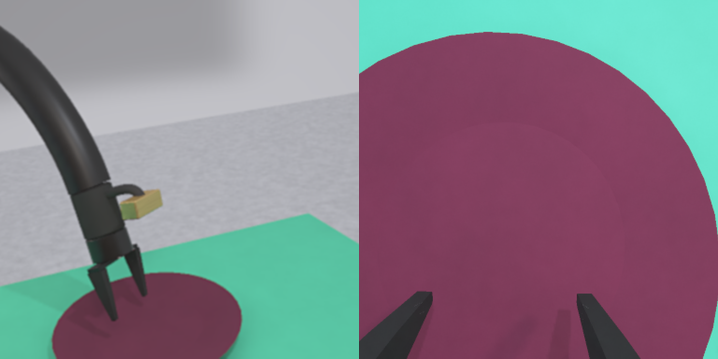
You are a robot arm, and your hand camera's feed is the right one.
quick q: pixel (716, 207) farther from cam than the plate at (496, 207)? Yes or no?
yes
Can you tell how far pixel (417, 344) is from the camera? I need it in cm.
about 14.3 centimeters
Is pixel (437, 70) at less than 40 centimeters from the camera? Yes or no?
yes
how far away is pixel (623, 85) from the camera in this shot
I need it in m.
about 0.177 meters
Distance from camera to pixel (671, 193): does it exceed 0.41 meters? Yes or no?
no
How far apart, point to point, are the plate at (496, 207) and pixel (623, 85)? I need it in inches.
about 4.5 inches
